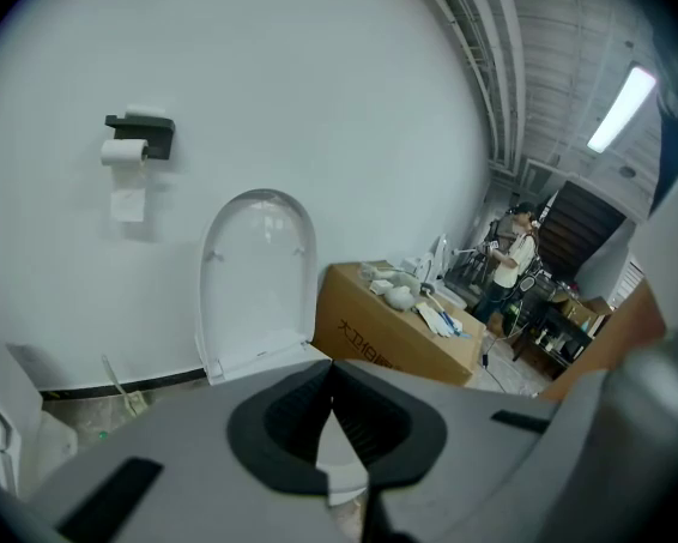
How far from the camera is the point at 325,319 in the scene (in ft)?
3.25

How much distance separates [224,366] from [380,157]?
1085 mm

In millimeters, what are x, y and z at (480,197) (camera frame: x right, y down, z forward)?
(2639, -1370, 2763)

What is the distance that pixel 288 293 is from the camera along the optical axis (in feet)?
1.91

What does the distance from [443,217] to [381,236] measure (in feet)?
3.64

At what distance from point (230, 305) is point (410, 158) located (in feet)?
3.93

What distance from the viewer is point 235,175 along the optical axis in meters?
0.47

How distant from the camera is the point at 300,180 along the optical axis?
621 millimetres

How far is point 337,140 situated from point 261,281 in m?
0.61

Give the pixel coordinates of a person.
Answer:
[508,254]

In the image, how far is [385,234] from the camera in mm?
1173

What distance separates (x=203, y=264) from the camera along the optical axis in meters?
0.34

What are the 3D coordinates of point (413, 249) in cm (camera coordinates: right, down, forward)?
(69.2, -19.9, 161.1)

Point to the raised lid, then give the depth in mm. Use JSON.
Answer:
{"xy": [256, 278], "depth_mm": 482}

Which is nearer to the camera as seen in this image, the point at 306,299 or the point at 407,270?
the point at 306,299

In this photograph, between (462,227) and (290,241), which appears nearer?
(290,241)

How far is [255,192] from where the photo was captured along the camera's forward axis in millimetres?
384

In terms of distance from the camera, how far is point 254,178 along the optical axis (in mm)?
510

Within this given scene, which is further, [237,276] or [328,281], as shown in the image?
[328,281]
